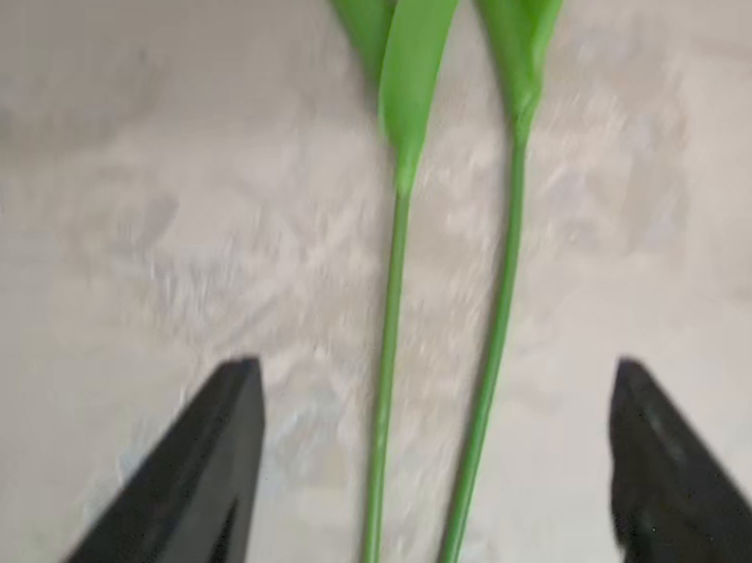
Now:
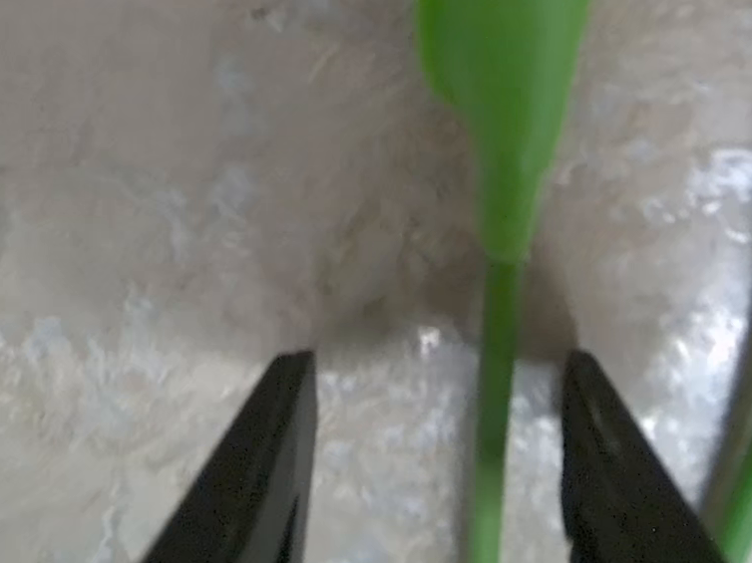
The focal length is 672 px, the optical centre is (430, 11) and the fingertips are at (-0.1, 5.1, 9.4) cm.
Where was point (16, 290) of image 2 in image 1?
[169, 247]
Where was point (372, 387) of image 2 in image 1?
[338, 294]
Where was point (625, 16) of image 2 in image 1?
[445, 119]
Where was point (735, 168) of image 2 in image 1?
[486, 175]
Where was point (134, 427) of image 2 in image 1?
[213, 326]
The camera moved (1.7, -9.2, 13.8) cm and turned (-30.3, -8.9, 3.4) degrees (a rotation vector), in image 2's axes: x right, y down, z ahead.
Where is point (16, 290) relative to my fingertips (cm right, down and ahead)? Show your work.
In image 1: (169, 247)
Lens distortion: small
Corrected for the turn = (169, 247) rotated by (30.3, 8.9, -3.4) degrees = (296, -111)
Disparity in y = -111 - 290 = -401 px
Pixels from centre = -111 - 11 = -122 px
Depth = (focal length · move down - pixels from centre · move ahead) / disparity = (672 · (-9.2) - (-122) · 13.8) / (-401) = (-6182.4 - (-1683.6)) / (-401) = -4498.8 / (-401) = 11.2 cm
Right of the camera ≈ -6.9 cm
Down from the camera ≈ 4.4 cm
From the fingertips = (right, down, depth) - fingertips = (-6.9, 4.4, 11.2) - (-0.1, 5.1, 9.4) = (-6.8, -0.7, 1.8) cm
Between the fingers? no
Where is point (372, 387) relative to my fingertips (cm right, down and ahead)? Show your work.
In image 1: (338, 294)
Lens distortion: small
Corrected for the turn = (338, 294) rotated by (30.3, 8.9, -3.4) degrees = (453, -77)
Disparity in y = -77 - 387 = -464 px
Pixels from centre = -77 - 11 = -88 px
Depth = (focal length · move down - pixels from centre · move ahead) / disparity = (672 · (-9.2) - (-88) · 13.8) / (-464) = (-6182.4 - (-1214.4)) / (-464) = -4968 / (-464) = 10.7 cm
Right of the camera ≈ -0.9 cm
Down from the camera ≈ 5.6 cm
From the fingertips = (right, down, depth) - fingertips = (-0.9, 5.6, 10.7) - (-0.1, 5.1, 9.4) = (-0.8, 0.5, 1.3) cm
Between the fingers? maybe
